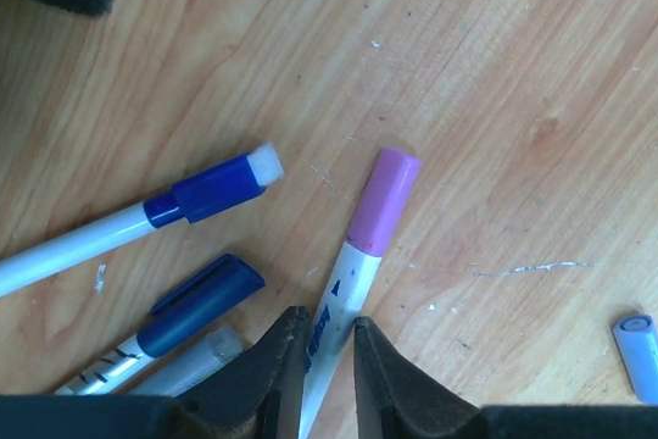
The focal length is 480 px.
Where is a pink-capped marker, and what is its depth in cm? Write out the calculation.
Location: (389, 187)
Edges: (323, 294), (359, 308)
Apparent size = √((359 − 323)² + (308 − 294)²) = 39 px
True size ≈ 1.2 cm
Depth = focal length × true size ÷ apparent size = 480 × 1.2 ÷ 39 = 14.8 cm
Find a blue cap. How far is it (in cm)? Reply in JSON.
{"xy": [637, 339], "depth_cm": 15.1}
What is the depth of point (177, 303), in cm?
14.4
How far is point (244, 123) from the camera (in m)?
0.138
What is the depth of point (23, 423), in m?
0.033
